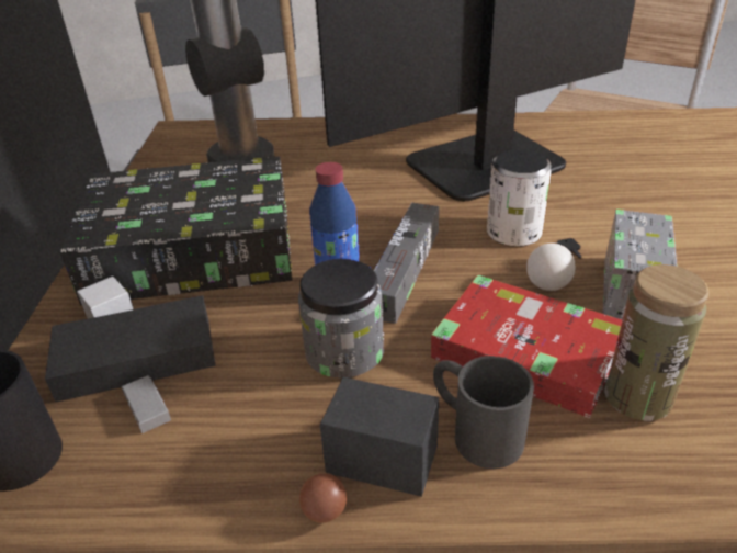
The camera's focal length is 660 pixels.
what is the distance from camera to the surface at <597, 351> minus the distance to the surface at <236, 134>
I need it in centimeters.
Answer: Approx. -35.3 cm
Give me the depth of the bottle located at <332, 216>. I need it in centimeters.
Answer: Approx. 73.2 cm
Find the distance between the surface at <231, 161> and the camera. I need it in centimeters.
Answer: Approx. 93.4 cm
